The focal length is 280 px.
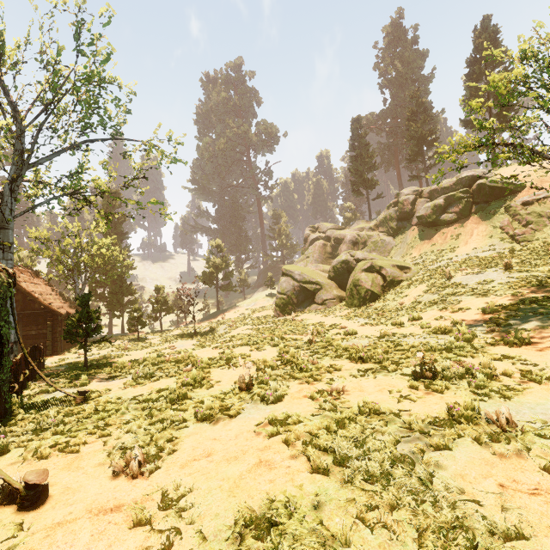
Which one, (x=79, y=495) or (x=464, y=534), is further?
(x=79, y=495)

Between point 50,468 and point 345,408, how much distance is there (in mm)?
5088

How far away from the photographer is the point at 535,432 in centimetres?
396

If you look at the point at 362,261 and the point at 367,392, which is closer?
the point at 367,392

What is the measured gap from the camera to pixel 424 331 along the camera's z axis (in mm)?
10836

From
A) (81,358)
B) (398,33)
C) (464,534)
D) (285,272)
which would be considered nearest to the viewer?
(464,534)

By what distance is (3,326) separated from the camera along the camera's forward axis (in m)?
6.38

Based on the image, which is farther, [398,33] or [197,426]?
[398,33]

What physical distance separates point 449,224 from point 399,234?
19.3ft

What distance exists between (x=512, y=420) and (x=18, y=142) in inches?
745

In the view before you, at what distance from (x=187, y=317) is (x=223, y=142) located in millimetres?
41515

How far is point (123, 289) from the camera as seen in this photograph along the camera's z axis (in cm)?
3641

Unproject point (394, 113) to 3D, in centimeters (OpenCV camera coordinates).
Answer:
(2353, -3186, 5438)

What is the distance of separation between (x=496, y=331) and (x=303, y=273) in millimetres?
17791

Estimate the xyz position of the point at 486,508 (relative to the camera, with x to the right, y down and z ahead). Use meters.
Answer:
(2.20, 2.42, 2.86)

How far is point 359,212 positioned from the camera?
69375mm

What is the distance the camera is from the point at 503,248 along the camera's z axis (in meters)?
20.0

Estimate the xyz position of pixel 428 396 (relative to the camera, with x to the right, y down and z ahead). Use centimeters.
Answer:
(312, 247, 559)

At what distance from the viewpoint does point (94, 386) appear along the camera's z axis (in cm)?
899

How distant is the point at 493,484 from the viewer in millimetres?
3145

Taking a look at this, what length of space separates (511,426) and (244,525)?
405 cm

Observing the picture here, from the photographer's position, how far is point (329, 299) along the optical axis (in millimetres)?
24406

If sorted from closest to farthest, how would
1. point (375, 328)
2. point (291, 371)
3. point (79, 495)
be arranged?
point (79, 495) < point (291, 371) < point (375, 328)
